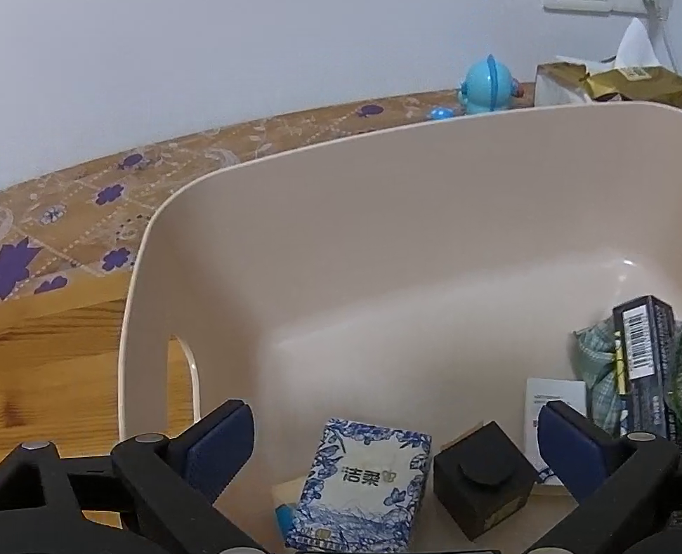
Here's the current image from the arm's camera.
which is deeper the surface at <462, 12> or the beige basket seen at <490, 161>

The surface at <462, 12>, it's more distant.

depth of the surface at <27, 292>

Maybe 38 centimeters.

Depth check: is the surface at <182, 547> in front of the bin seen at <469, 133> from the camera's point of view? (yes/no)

Yes.

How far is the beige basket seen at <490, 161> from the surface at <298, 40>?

Looks like 30 centimeters.

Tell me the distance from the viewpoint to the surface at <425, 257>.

Depth: 29 centimeters.

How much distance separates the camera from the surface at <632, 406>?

21 centimeters, roughly.

